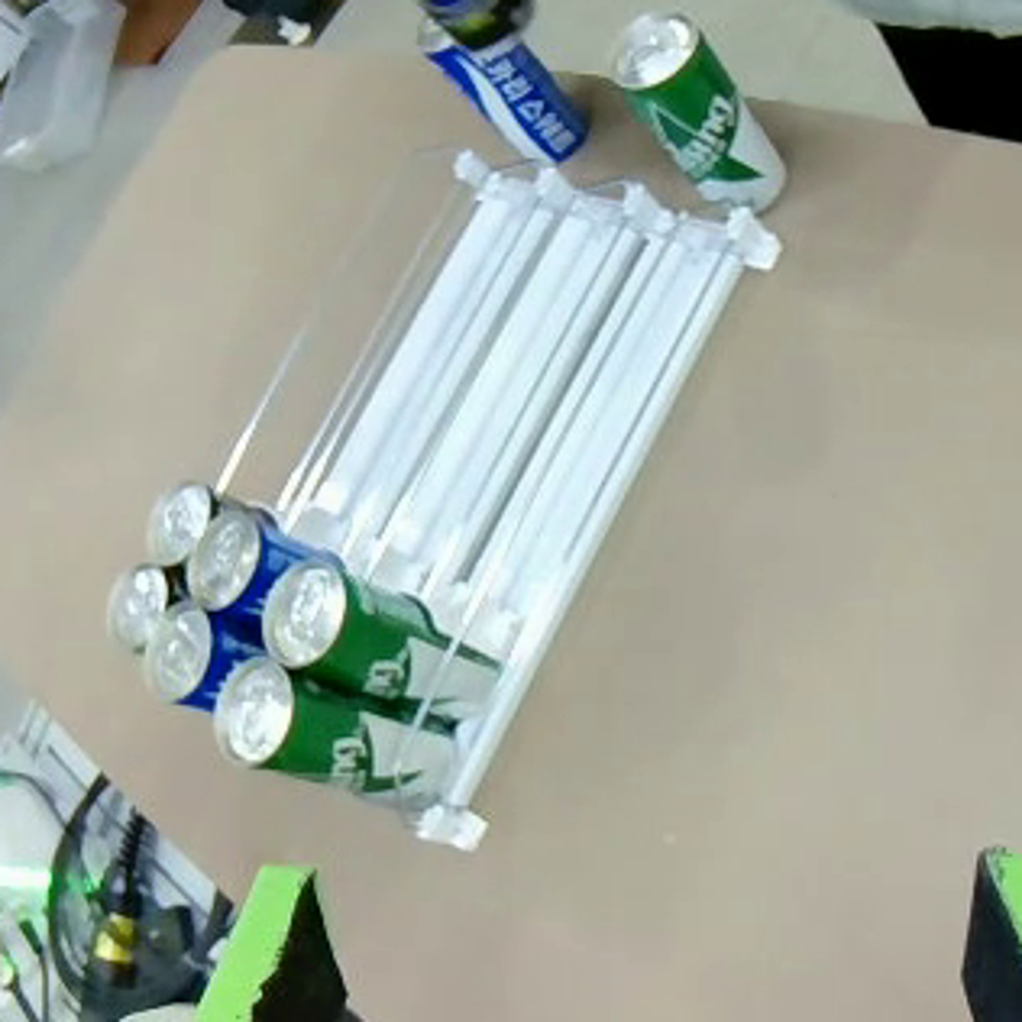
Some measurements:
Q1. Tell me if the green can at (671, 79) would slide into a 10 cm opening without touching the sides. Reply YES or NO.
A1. YES.

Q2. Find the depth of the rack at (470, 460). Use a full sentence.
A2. Relative to the camera, the rack at (470, 460) sits at a depth of 0.697 m.

